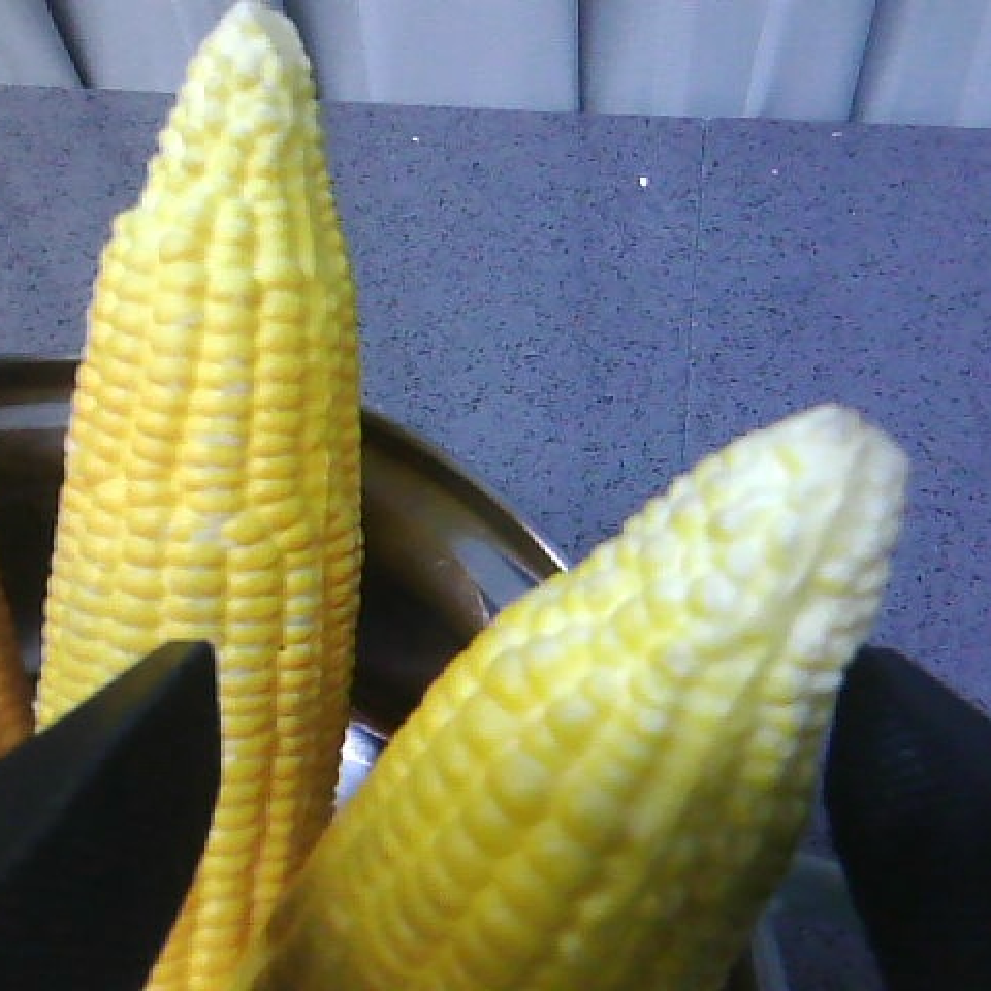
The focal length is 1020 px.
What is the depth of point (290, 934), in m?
0.112
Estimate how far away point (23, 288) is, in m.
0.432
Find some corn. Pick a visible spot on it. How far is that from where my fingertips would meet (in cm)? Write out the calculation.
Where the fingertips would meet: pixel (536, 718), depth ≈ 12.0 cm
Corn: pixel (211, 486), depth ≈ 14.7 cm
Forward = object depth - fingertip depth = 14.7 - 12.0 = 2.7 cm
Right of the fingertips ≈ -4.7 cm
Down from the fingertips ≈ -2.7 cm
Straight-line distance = sqrt(forward^2 + right^2 + down^2) = sqrt(2.7^2 + (-4.7)^2 + (-2.7)^2) = 6.1 cm
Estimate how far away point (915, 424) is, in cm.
36.8
